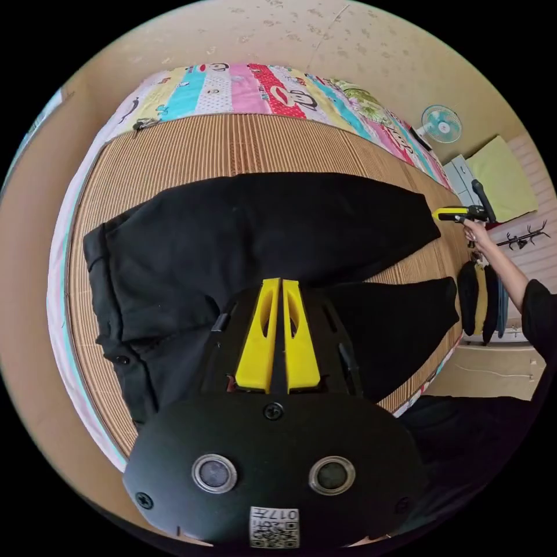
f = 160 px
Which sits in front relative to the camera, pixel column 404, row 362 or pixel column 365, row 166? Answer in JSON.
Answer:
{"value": "pixel column 404, row 362"}
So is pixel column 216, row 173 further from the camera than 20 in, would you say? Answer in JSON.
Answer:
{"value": false}
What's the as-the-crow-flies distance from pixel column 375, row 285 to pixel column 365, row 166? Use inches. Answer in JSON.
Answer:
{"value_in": 14.2}
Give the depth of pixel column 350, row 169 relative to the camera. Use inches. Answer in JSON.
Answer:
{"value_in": 13.5}
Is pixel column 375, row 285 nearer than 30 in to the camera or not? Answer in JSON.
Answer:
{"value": true}
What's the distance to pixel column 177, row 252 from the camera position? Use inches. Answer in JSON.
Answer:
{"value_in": 8.1}
